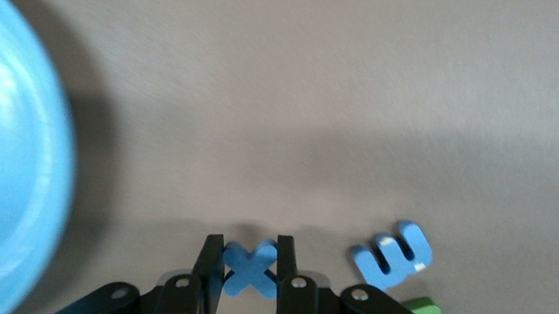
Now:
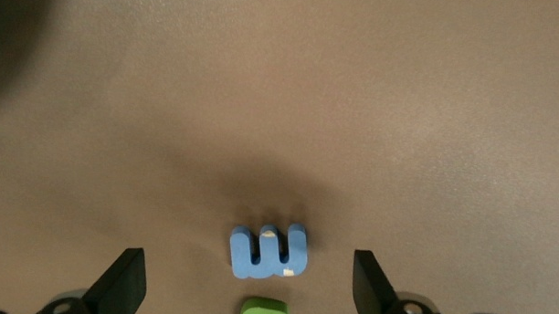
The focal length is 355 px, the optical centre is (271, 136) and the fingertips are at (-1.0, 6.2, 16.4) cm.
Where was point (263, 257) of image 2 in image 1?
[391, 263]
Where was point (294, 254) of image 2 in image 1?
[416, 247]
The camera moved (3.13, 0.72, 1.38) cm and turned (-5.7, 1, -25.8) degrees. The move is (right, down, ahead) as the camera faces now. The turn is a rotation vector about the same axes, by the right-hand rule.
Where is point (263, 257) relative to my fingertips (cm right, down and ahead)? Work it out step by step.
Match in image 1: (391, 263)
Lens distortion: small
Corrected for the turn = (391, 263) rotated by (5.7, -1, 25.8) degrees = (323, 261)
Shift in x = 323 − 263 = 60 px
Pixels from centre = 323 − 271 = 52 px
Depth = (focal length × move right − pixels from centre × move ahead) ÷ shift = (355 × 3.13 − 52 × 1.38) ÷ 60 = (1111.15 − 71.76) ÷ 60 = 1039.39 ÷ 60 = 17.3 cm
Right of the camera = (x − centre x) × depth ÷ focal length = (263 − 271) × 17.3 ÷ 355 = -0.4 cm
Down from the camera = (y − centre y) × depth ÷ focal length = (257 − 136) × 17.3 ÷ 355 = 5.9 cm
Offset = (right, down, depth) − fingertips = (-0.4, 5.9, 17.3) − (-1.0, 6.2, 16.4) = (0.6, -0.3, 0.9) cm
Is that point where the fingertips would close? maybe
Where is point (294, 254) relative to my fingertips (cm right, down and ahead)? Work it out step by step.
Match in image 1: (416, 247)
Lens distortion: small
Corrected for the turn = (416, 247) rotated by (5.7, -1, 25.8) degrees = (352, 258)
Shift in x = 352 − 294 = 58 px
Pixels from centre = 352 − 271 = 81 px
Depth = (focal length × move right − pixels from centre × move ahead) ÷ shift = (355 × 3.13 − 81 × 1.38) ÷ 58 = (1111.15 − 111.78) ÷ 58 = 999.37 ÷ 58 = 17.2 cm
Right of the camera = (x − centre x) × depth ÷ focal length = (294 − 271) × 17.2 ÷ 355 = 1.1 cm
Down from the camera = (y − centre y) × depth ÷ focal length = (254 − 136) × 17.2 ÷ 355 = 5.7 cm
Offset = (right, down, depth) − fingertips = (1.1, 5.7, 17.2) − (-1.0, 6.2, 16.4) = (2.1, -0.5, 0.8) cm
Is that point where the fingertips would close? maybe
